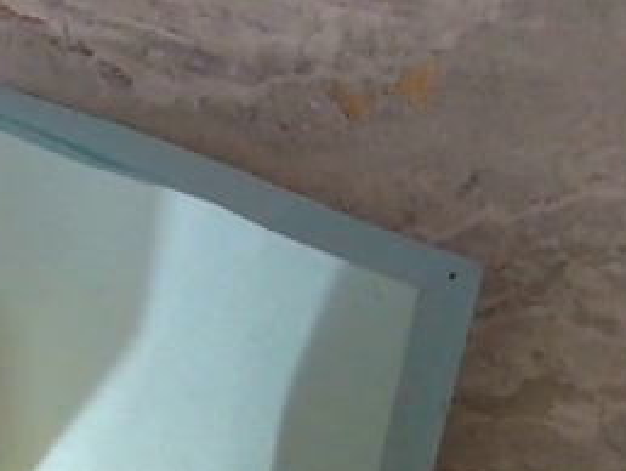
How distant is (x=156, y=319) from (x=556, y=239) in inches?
1.70

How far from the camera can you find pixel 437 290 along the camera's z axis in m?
0.090

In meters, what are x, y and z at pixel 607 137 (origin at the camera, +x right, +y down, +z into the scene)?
(0.028, -0.009, 0.093)

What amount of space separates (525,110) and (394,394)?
31 millimetres

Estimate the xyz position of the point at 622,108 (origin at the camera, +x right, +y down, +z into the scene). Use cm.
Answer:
(2.9, -1.2, 9.2)

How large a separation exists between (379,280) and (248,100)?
3.2cm

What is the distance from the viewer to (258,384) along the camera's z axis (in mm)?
98

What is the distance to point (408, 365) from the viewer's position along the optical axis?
90 mm

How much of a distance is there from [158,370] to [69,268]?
0.056ft

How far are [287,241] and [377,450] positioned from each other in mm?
22

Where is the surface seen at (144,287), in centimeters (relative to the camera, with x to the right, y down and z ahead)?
(-1.9, 0.6, 10.5)

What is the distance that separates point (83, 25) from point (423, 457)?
2.61 inches

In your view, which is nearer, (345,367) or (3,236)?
(345,367)

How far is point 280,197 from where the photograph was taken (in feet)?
0.340

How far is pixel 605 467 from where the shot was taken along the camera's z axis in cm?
9.9

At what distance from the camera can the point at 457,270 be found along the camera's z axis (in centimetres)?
9.5

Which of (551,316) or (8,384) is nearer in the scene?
(551,316)

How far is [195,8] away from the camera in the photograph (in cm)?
11.1

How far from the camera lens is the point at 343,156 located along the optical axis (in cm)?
10.6

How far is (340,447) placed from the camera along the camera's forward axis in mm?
94
